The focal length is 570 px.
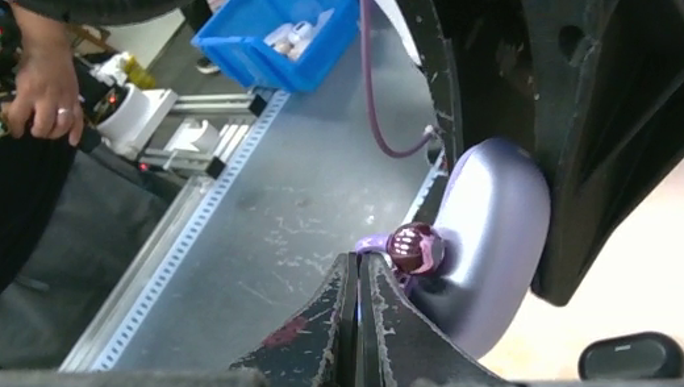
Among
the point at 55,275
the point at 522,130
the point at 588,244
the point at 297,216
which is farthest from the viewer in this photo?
the point at 55,275

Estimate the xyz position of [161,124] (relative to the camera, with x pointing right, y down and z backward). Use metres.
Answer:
(-0.337, -0.130, -1.086)

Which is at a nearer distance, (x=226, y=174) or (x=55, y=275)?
(x=226, y=174)

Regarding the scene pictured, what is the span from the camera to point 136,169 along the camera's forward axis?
1019mm

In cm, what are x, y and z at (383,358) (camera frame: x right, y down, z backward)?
(0.6, 2.4, -8.2)

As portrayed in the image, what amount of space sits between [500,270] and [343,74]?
0.72 meters

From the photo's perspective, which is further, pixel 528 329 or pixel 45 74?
pixel 45 74

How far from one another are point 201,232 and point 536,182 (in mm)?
719

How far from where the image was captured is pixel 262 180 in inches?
31.18

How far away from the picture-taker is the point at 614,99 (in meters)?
0.15

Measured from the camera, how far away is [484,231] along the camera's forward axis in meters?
0.13

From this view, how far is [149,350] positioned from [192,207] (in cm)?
22.8

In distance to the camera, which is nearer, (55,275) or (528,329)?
(528,329)

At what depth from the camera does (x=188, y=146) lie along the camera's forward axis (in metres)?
0.97

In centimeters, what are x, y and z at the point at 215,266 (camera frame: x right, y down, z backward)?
(-16.2, 9.4, -74.4)

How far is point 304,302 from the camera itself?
0.60m

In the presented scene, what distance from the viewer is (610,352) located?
368mm

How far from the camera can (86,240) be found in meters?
0.94

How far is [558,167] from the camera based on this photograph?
0.14 m

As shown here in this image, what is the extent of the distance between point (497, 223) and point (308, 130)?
0.67 meters

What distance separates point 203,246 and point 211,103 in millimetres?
307

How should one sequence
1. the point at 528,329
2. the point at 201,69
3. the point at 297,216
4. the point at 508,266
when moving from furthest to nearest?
the point at 201,69 > the point at 297,216 > the point at 528,329 > the point at 508,266
